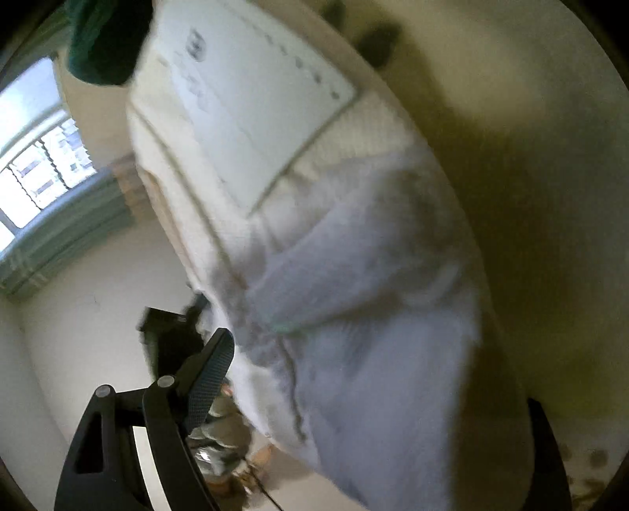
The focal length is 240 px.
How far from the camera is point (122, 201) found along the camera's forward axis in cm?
147.8

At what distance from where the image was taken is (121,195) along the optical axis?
1437 millimetres

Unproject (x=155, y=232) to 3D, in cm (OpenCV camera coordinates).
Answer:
(-155.8, -32.5, 197.4)

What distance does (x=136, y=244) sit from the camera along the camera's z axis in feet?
6.125

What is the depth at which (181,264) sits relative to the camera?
196.5cm

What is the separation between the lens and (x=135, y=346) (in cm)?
153.3

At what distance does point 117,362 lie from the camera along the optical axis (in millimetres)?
1398

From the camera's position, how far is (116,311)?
158.2cm

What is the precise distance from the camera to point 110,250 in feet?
5.692

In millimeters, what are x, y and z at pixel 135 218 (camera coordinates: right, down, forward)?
(-1657, -438, 1747)

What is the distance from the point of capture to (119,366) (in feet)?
4.561

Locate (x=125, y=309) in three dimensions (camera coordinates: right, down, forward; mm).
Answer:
(-1676, 386, 1627)

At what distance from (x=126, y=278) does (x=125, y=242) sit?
376mm
